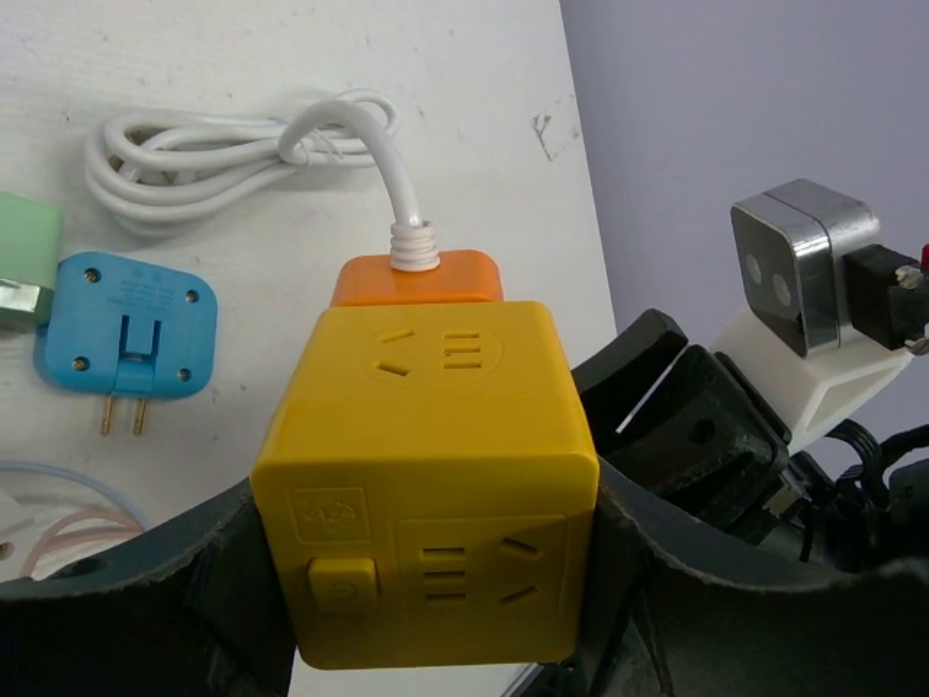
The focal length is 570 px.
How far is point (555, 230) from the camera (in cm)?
54.7
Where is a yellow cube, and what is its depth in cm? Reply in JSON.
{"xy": [424, 478], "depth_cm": 9.3}
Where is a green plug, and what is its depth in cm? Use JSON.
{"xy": [31, 225], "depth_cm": 20.1}
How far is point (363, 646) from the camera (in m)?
0.110
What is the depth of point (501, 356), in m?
0.118
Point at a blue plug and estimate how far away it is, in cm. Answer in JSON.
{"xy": [131, 333], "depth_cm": 23.2}
